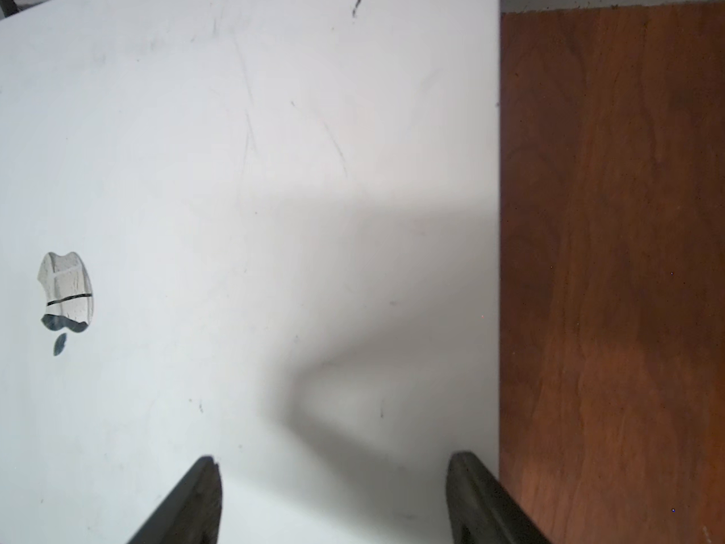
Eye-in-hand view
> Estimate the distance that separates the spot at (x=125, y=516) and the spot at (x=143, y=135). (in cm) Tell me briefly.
The spot at (x=125, y=516) and the spot at (x=143, y=135) are 13.0 cm apart.
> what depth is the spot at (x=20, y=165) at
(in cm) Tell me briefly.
The distance from the camera to the spot at (x=20, y=165) is 14.9 cm.
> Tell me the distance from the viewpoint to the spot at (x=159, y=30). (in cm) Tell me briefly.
From the viewpoint of this photo, the spot at (x=159, y=30) is 12.4 cm away.
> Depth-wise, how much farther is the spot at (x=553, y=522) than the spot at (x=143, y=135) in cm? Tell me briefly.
With the spot at (x=143, y=135) set to zero depth, the spot at (x=553, y=522) sits at 4.1 cm.
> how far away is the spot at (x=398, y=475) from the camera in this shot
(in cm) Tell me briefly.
The spot at (x=398, y=475) has a depth from the camera of 11.0 cm.
